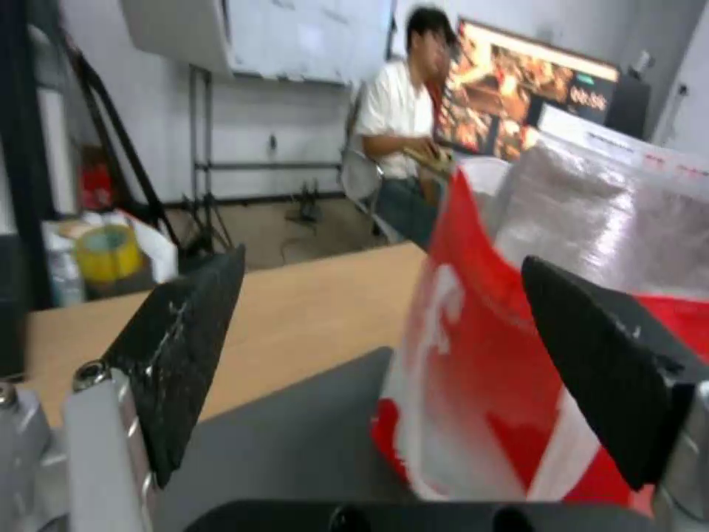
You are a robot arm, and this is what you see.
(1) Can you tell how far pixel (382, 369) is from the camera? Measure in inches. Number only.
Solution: 22.1
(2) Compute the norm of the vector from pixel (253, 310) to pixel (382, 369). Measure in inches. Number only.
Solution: 9.0
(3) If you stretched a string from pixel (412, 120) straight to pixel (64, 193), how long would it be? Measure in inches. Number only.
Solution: 68.0
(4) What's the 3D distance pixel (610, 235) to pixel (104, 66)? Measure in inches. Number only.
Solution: 105.5
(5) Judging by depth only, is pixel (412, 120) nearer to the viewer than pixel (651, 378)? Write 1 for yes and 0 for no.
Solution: 0
